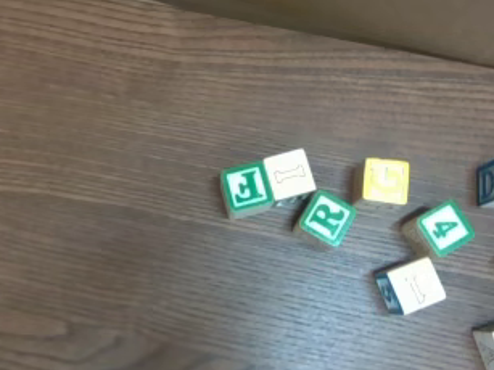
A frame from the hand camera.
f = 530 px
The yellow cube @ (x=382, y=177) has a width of 35 mm.
